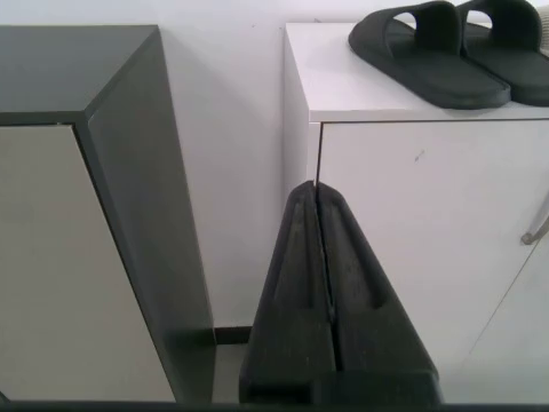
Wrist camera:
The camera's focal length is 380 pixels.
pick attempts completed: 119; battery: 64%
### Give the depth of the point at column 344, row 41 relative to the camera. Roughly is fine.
14 inches

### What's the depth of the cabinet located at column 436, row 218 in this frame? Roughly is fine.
13 inches

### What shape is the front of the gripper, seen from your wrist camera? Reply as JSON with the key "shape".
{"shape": "tapered wedge"}

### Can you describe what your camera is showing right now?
My closed black gripper points toward the gap between a grey cabinet and a white one, with a pair of black slide sandals on top of the white one.

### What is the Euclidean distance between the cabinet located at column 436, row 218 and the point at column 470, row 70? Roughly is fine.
5 inches

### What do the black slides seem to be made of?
Rubber or foam

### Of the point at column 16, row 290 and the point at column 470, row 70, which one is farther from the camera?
the point at column 16, row 290

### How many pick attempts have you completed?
I have completed 119 pick attempts.

